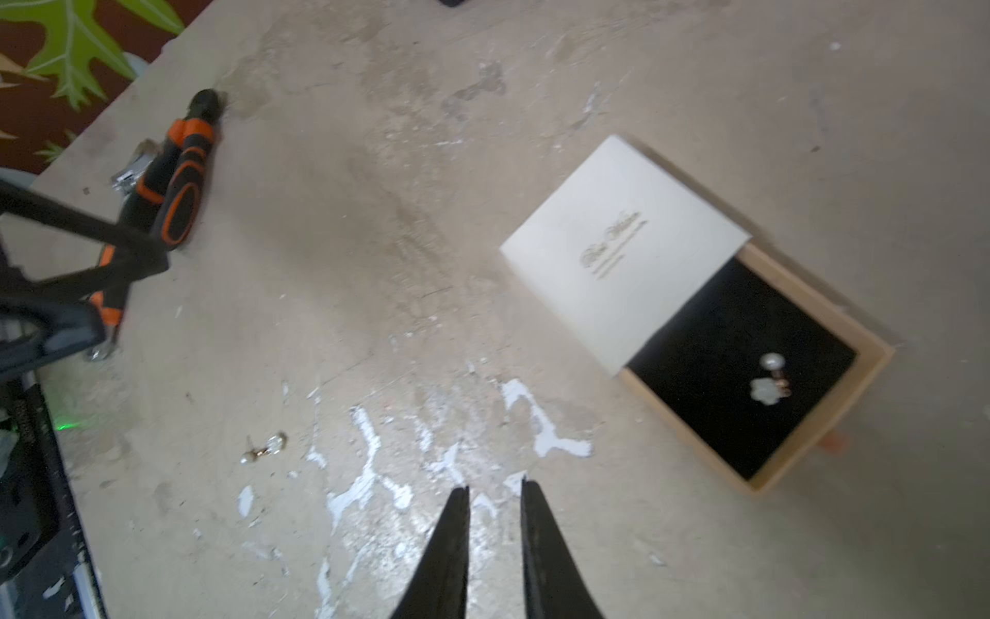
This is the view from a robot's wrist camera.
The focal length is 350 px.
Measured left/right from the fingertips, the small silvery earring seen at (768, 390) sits 13.2 cm to the right.
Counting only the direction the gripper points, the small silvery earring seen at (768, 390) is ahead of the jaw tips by 7.2 cm.
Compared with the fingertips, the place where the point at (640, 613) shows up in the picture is lower.
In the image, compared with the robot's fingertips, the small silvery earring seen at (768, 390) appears higher.
